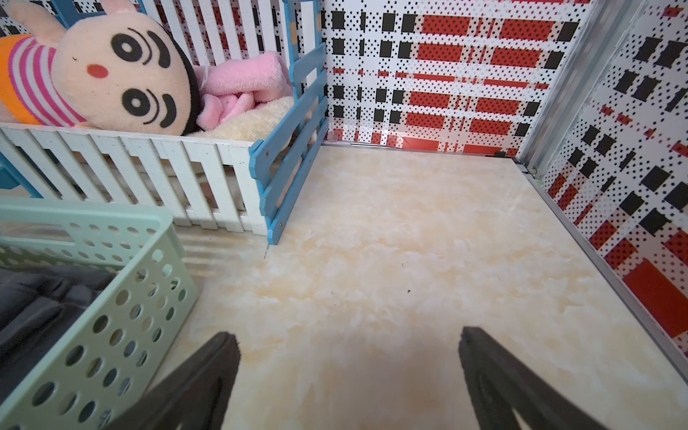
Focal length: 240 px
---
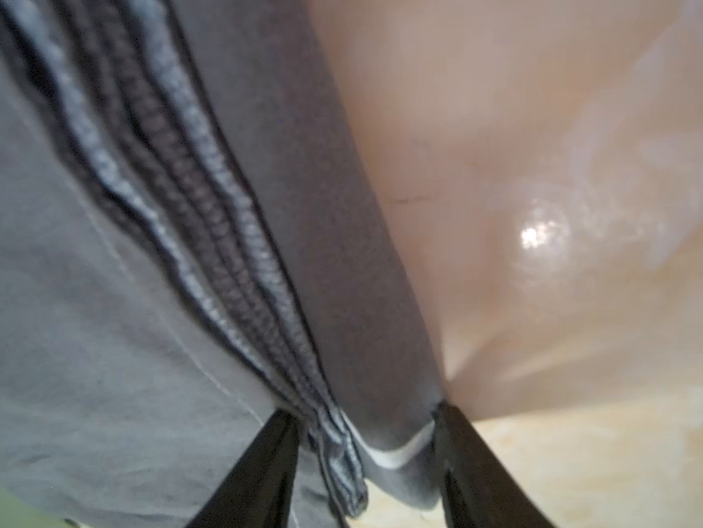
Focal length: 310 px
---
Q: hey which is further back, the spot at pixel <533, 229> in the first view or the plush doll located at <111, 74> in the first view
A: The spot at pixel <533, 229> in the first view
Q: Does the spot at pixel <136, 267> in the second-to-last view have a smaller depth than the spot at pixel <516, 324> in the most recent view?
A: No
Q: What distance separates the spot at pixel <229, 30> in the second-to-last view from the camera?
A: About 355 millimeters
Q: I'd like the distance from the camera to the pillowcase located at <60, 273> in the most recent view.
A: About 78 millimeters
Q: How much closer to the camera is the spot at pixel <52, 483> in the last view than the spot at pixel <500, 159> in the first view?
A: 270 millimeters
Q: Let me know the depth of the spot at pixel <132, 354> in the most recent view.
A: About 92 millimeters
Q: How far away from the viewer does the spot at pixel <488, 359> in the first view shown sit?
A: About 78 millimeters
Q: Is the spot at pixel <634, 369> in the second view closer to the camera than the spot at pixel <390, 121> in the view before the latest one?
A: Yes
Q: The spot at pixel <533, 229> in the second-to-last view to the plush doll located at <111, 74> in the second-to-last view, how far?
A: About 462 millimeters
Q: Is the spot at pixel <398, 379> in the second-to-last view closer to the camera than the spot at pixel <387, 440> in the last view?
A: No
